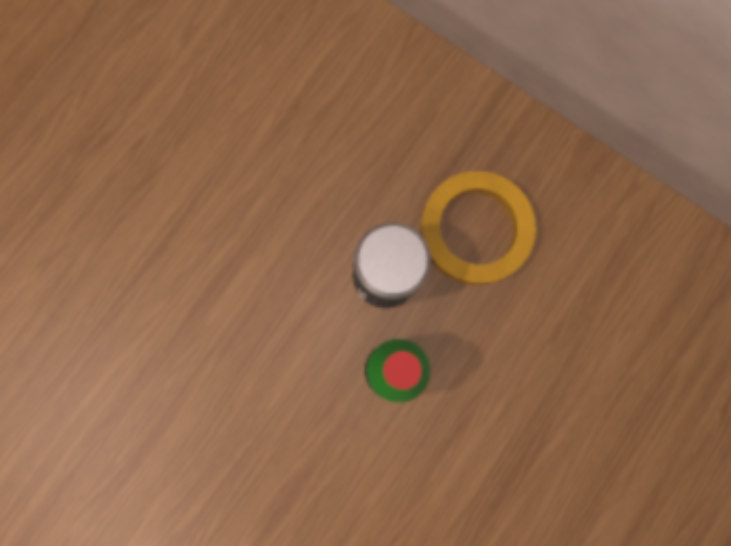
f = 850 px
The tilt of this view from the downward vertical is 7°.
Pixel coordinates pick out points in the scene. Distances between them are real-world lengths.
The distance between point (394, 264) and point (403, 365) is 8.7 centimetres.
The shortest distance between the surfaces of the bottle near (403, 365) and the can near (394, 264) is 3.3 centimetres.
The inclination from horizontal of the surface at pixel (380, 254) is 0°.
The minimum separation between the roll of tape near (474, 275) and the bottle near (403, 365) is 8.0 centimetres.
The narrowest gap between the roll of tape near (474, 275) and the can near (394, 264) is 1.3 centimetres.
